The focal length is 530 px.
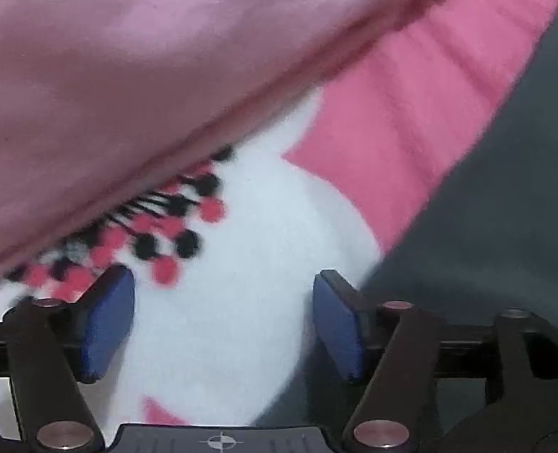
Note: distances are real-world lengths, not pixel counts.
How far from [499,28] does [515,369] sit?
0.216m

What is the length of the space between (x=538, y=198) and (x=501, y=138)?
0.028 meters

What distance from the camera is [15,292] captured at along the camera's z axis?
0.165 m

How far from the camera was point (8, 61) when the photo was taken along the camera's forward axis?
0.122 meters

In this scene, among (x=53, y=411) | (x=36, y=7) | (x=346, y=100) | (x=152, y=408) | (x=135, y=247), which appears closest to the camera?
(x=53, y=411)

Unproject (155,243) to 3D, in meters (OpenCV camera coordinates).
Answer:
(-0.041, 0.006, 0.179)

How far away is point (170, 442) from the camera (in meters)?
0.068

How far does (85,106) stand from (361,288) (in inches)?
3.92

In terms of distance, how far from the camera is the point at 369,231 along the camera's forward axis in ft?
0.600

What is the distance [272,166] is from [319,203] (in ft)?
0.075

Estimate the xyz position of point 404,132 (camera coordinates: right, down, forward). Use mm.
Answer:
(49, -36, 204)

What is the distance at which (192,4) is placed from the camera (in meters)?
0.147

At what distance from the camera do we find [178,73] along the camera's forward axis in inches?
6.03

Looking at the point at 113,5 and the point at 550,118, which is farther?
the point at 550,118

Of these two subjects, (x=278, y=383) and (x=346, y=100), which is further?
(x=346, y=100)

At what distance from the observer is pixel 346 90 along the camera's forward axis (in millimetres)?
214

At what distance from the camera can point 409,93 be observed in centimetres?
21.4

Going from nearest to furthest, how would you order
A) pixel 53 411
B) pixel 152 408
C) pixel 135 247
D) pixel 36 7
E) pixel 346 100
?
pixel 53 411, pixel 36 7, pixel 152 408, pixel 135 247, pixel 346 100

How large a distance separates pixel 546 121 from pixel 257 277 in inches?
5.25

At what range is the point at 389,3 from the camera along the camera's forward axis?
0.214 metres

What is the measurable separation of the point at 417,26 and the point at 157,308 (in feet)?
0.578

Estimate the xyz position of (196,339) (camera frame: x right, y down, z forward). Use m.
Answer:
(-0.024, 0.035, 0.161)

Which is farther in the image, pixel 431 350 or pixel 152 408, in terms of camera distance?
pixel 152 408
